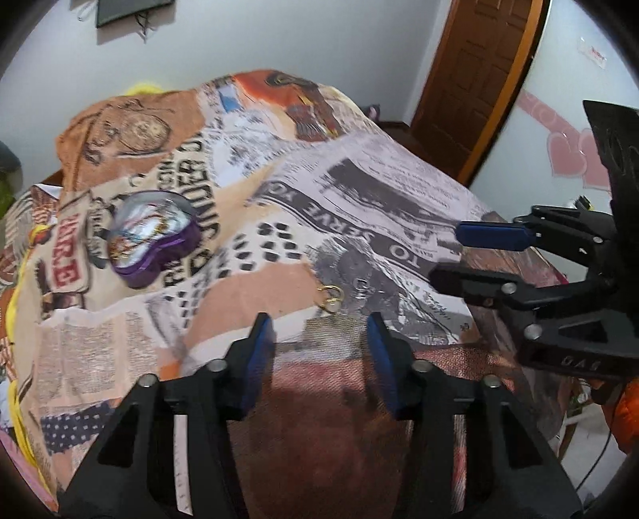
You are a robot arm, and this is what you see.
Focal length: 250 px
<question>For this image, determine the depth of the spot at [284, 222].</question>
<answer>Around 193 millimeters.</answer>
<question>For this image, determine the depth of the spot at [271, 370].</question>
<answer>Around 120 millimeters.</answer>
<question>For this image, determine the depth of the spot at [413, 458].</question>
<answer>Around 45 millimeters.</answer>
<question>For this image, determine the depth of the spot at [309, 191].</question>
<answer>Around 225 millimeters.</answer>
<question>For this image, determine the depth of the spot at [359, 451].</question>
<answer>Around 86 millimeters.</answer>
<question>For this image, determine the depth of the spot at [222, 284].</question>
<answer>Around 155 millimeters.</answer>
